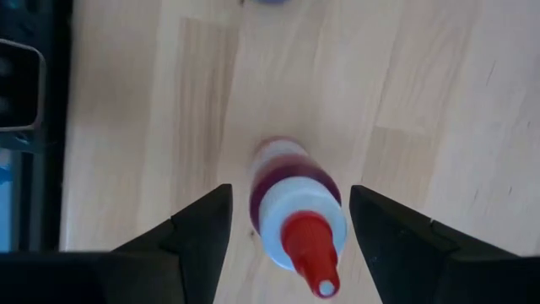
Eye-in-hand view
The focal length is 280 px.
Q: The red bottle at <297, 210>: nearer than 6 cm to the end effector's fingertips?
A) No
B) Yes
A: B)
